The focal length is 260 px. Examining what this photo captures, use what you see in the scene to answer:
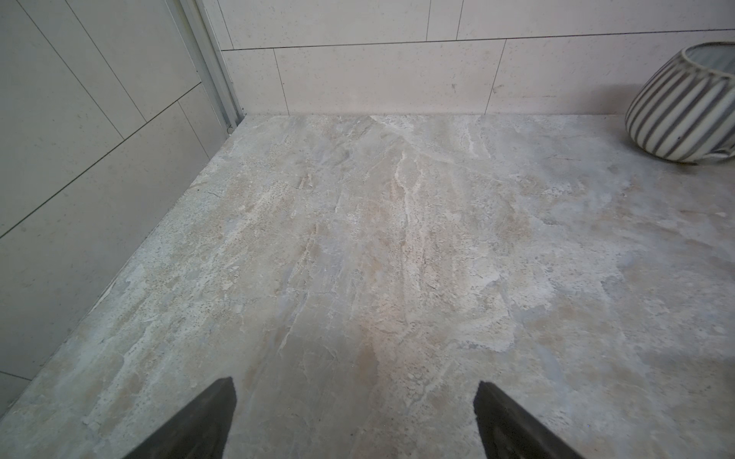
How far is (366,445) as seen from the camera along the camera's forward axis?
138mm

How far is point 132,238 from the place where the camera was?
27.5cm

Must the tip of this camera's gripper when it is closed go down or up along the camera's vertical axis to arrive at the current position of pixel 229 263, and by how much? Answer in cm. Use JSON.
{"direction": "up", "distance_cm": 2.8}

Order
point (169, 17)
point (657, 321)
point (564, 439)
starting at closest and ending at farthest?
point (564, 439) → point (657, 321) → point (169, 17)

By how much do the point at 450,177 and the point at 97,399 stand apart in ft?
1.059

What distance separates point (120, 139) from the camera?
261 mm

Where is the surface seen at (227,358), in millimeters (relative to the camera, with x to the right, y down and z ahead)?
(-88, 77, 170)

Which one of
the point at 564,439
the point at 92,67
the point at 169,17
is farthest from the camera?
the point at 169,17

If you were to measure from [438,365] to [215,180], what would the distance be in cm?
29.4

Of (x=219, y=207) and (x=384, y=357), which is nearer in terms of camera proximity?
(x=384, y=357)

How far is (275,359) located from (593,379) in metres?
0.193

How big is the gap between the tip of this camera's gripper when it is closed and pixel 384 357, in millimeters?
74

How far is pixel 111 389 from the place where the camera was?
163mm

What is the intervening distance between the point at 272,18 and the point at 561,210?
400 mm

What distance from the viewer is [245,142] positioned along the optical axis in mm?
353

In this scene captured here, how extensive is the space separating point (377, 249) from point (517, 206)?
0.457 feet

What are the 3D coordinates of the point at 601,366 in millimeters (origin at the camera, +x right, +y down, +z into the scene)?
(145, 74, 154)

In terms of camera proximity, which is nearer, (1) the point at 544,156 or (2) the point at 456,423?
(2) the point at 456,423

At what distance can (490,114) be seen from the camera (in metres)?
0.356

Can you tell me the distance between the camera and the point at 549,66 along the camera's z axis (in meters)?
0.329

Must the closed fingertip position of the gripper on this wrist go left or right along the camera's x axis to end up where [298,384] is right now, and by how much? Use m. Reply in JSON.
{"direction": "left", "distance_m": 0.039}

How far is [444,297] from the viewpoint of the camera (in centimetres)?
18.7

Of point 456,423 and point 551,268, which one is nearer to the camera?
point 456,423

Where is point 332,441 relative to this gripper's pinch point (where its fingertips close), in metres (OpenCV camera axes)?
(-0.016, 0.055, 0.044)

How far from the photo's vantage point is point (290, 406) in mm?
151

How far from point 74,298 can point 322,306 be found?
0.751 feet

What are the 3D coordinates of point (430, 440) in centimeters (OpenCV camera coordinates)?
(3.7, 10.3, 13.7)
